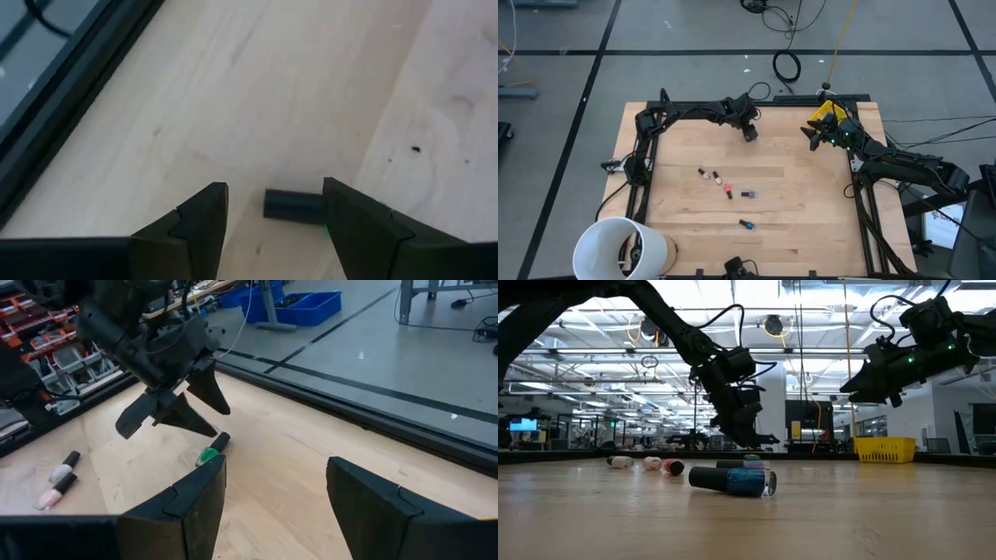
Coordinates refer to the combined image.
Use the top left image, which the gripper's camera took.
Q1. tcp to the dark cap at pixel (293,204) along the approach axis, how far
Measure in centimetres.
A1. 1.3cm

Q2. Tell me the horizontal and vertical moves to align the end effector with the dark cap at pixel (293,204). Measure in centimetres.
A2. 1.1cm right and 1.8cm down

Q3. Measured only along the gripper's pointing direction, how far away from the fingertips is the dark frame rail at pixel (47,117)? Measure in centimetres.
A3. 3.4cm

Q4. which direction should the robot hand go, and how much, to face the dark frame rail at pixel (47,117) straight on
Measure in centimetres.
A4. 12.0cm left and 2.2cm up

